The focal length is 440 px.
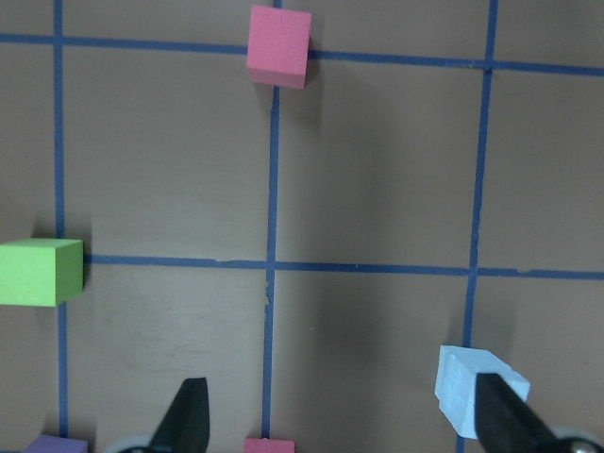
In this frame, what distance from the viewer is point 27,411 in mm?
514

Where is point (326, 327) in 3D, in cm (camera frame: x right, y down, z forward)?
(2.6, 11.7, 52.0)

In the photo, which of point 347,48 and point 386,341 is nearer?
point 347,48

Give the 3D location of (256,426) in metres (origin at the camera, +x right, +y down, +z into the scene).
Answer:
(-0.058, 0.238, 0.526)

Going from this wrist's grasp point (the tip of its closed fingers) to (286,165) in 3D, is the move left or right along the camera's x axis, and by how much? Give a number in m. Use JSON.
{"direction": "left", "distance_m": 0.033}

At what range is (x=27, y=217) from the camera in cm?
49.5

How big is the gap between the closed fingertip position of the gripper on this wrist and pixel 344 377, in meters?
0.387

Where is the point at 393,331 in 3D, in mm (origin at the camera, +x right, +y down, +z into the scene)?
(106, 124, 523)

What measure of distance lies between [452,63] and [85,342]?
1.742ft

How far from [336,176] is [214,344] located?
0.243m

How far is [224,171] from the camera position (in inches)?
19.64

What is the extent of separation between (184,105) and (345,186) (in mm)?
204

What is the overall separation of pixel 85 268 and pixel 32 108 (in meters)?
0.187

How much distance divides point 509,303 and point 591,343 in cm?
11.8

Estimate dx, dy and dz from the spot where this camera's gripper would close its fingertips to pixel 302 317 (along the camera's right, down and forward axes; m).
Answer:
(-0.015, 0.048, 0.357)

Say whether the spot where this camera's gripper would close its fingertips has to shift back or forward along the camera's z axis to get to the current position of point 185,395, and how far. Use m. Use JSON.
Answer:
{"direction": "back", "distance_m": 0.029}

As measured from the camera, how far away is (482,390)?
0.456 ft

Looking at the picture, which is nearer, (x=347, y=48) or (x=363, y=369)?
(x=347, y=48)

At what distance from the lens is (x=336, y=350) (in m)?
0.523

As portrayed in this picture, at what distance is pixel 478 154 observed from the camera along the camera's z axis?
1.668 ft

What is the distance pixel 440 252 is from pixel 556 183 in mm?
159

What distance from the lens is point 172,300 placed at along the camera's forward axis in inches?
20.06

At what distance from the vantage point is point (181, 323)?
512 millimetres

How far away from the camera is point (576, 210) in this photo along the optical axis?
51.9 centimetres

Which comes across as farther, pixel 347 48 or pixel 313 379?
pixel 313 379
